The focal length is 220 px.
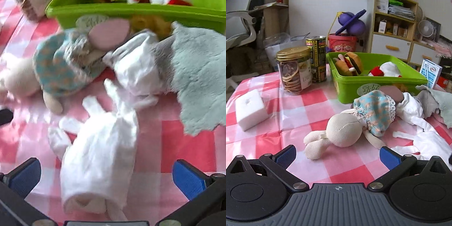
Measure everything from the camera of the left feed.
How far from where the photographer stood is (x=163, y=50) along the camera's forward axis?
212 mm

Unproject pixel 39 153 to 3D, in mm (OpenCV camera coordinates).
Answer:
(-84, 46, 234)

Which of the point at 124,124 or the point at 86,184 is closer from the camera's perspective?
the point at 86,184

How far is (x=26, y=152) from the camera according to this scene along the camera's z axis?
238 mm

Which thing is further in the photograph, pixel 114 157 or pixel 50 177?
pixel 50 177

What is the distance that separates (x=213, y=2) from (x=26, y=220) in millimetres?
380

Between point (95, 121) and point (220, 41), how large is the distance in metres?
0.14

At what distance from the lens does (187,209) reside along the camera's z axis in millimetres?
65

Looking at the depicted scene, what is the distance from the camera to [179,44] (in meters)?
0.18

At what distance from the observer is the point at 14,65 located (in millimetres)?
268

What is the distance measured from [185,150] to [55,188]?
13.7 centimetres

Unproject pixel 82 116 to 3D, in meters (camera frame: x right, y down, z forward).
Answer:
(-0.035, 0.004, 0.246)

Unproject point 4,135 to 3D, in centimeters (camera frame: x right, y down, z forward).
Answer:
(-14.3, 3.0, 25.8)

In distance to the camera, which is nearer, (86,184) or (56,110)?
(86,184)

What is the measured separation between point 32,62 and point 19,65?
19mm

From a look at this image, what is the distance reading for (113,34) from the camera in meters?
0.24

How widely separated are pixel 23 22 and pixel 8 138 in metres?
0.27

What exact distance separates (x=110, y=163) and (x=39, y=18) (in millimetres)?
337

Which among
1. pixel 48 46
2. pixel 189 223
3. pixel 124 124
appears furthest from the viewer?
pixel 48 46

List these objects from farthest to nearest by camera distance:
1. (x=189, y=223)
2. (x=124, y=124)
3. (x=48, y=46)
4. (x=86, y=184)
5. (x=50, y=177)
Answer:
(x=48, y=46), (x=50, y=177), (x=124, y=124), (x=86, y=184), (x=189, y=223)

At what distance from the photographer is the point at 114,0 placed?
32.2 centimetres

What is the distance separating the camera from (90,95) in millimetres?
259

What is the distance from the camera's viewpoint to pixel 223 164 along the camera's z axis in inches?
7.32
